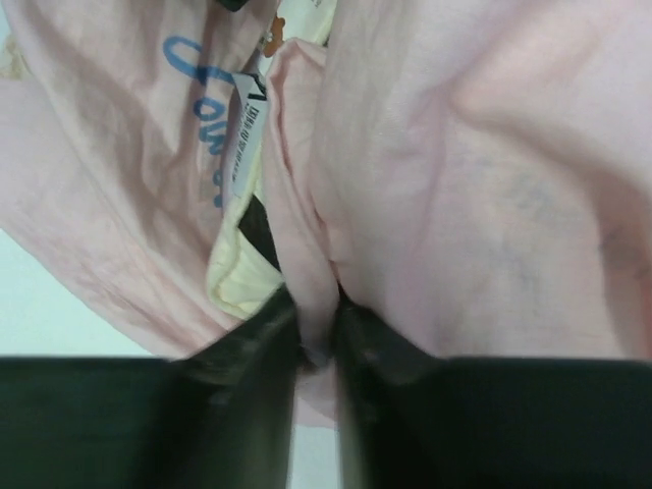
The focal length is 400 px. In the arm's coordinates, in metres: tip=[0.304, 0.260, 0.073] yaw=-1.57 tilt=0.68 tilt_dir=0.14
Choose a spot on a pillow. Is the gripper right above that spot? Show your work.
Pillow: pixel (236, 290)
Where the gripper would land: (316, 291)
Error right in the picture: about -0.031 m
Error up in the picture: about -0.002 m
Picture right, in the arm's axes = (cos(yaw), sin(yaw)) = (cos(-1.57), sin(-1.57)) = (0.001, -1.000)
Picture up, in the arm's axes = (-sin(yaw), cos(yaw)) = (1.000, 0.001)
Move = error right * picture right + error up * picture up = -0.031 * (0.001, -1.000) + (-0.002) * (1.000, 0.001) = (-0.002, 0.031) m
Target = tip + move = (0.304, 0.260) + (-0.002, 0.031) = (0.302, 0.291) m
Distance to move = sqrt((-0.002)^2 + 0.031^2) = 0.031 m
Lined up (within 0.02 m)? 0.031 >= 0.02, so no
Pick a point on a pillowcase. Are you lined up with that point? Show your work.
Pillowcase: pixel (489, 183)
Where the gripper would land: (316, 291)
Error right in the picture: about 0.057 m
Error up in the picture: about 0.041 m
Picture right, in the arm's axes = (cos(yaw), sin(yaw)) = (cos(-1.57), sin(-1.57)) = (0.001, -1.000)
Picture up, in the arm's axes = (-sin(yaw), cos(yaw)) = (1.000, 0.001)
Move = error right * picture right + error up * picture up = 0.057 * (0.001, -1.000) + 0.041 * (1.000, 0.001) = (0.041, -0.057) m
Target = tip + move = (0.304, 0.260) + (0.041, -0.057) = (0.345, 0.203) m
Distance to move = sqrt(0.041^2 + (-0.057)^2) = 0.070 m
Lined up (within 0.02 m)? 0.070 >= 0.02, so no
